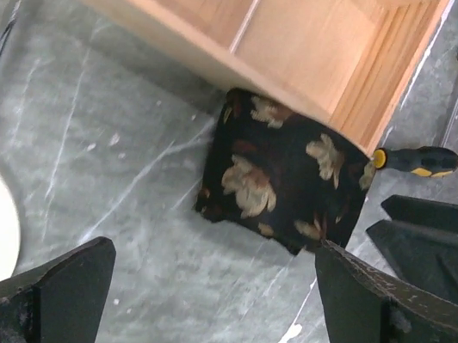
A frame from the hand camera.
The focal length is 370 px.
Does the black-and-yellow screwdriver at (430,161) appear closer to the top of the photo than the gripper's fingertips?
Yes.
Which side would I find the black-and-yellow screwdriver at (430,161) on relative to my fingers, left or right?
Right.
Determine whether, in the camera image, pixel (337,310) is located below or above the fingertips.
Below.
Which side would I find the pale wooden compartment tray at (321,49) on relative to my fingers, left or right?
Right.
